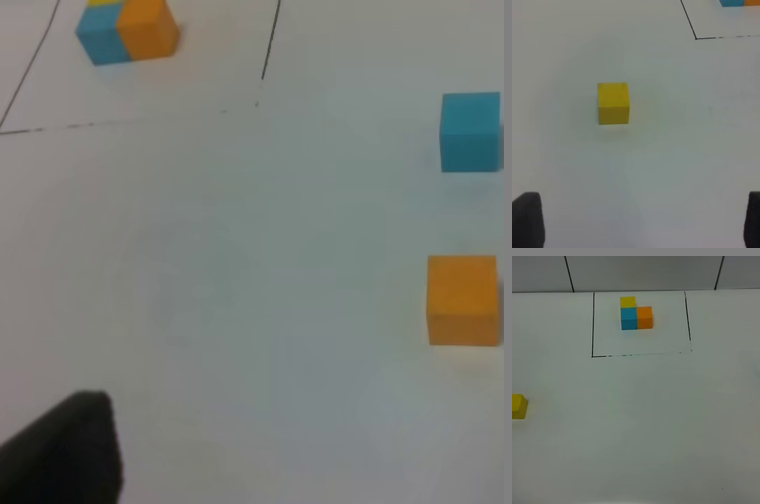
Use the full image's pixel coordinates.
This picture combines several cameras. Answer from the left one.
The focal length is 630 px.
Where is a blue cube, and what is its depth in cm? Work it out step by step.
Position in the image: (470, 130)
Edges: (469, 93), (469, 171)
Size in pixels = 171 - 93 = 78 px
Physical size ~ 5.6 cm
Depth = focal length * physical size / size in pixels = 630 * 5.6 / 78 = 45.2 cm
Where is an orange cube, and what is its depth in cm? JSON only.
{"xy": [462, 298], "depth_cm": 36.0}
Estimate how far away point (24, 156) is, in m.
0.559
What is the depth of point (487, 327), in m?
0.365
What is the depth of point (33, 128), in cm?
58.1
